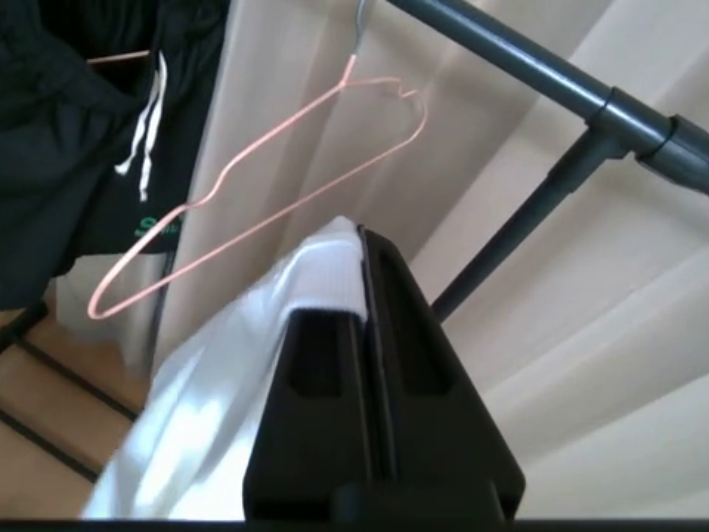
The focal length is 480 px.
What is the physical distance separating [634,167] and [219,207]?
1.889 ft

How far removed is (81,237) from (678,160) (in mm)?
699

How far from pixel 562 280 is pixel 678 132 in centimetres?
37.3

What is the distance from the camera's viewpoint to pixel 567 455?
2.747ft

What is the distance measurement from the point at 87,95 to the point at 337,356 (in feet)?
1.500

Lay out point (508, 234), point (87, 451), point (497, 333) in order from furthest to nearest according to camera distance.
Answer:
1. point (87, 451)
2. point (497, 333)
3. point (508, 234)

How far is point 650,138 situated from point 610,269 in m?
0.334

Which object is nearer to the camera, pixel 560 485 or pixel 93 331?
pixel 560 485

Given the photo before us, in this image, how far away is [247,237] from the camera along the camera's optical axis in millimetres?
849

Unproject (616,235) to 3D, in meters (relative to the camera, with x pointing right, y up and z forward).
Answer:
(0.306, 0.035, 0.587)

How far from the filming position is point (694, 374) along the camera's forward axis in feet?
2.128

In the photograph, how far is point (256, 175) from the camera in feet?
2.467

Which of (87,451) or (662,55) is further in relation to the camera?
(87,451)

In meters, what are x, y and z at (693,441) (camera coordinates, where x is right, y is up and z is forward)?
(0.493, -0.255, 0.736)

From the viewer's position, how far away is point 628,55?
1.570 ft

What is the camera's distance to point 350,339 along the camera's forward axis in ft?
0.317

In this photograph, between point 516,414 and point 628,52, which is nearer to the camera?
point 628,52

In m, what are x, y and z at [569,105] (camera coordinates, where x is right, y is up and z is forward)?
(0.136, 0.102, 0.316)

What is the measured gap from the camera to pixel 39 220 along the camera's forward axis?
593mm

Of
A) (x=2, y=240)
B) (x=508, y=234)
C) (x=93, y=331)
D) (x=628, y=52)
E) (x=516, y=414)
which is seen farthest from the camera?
(x=93, y=331)

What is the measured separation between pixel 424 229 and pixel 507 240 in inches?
11.16

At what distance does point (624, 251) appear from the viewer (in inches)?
23.18

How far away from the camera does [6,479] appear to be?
3.349 ft
